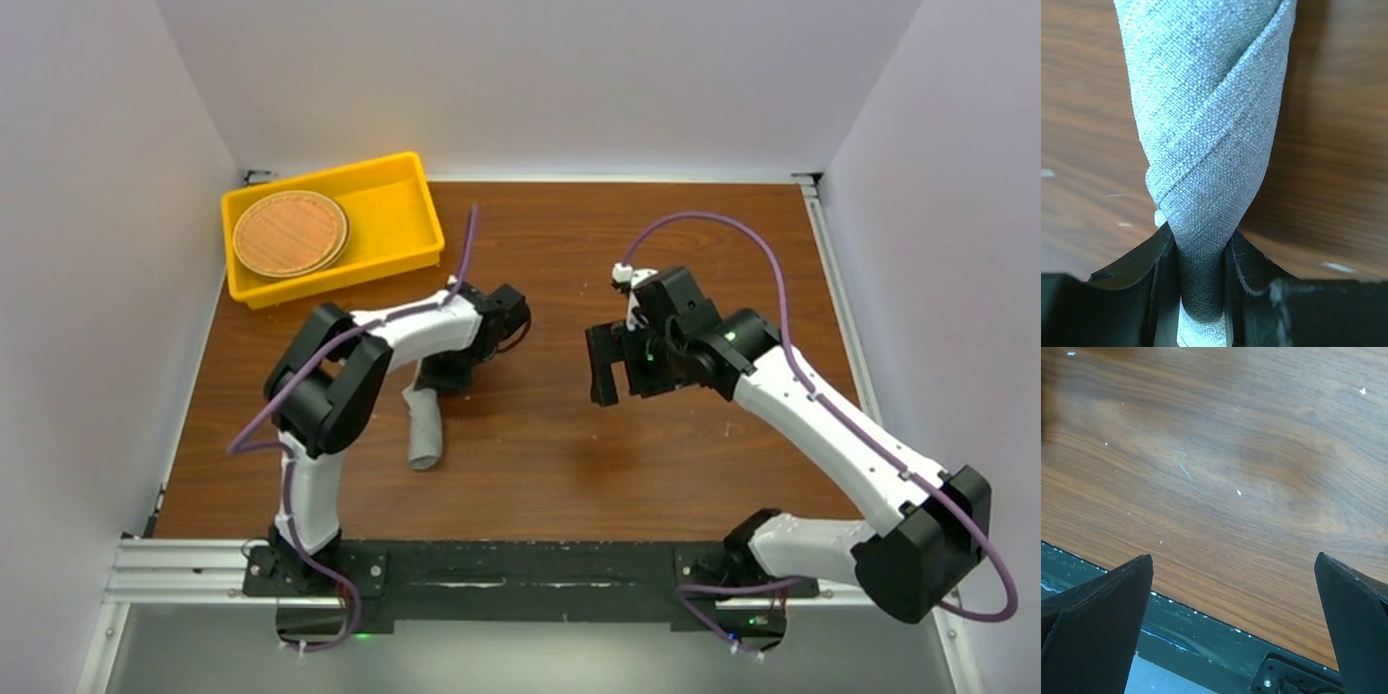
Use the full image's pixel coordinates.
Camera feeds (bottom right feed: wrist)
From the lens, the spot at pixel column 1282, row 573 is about 0.306 metres away.
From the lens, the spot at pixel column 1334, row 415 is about 0.242 metres away.
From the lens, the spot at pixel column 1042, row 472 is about 0.347 metres away.
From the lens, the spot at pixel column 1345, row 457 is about 0.250 metres away.
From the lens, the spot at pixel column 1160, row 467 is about 0.304 metres away.
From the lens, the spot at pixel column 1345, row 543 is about 0.276 metres away.
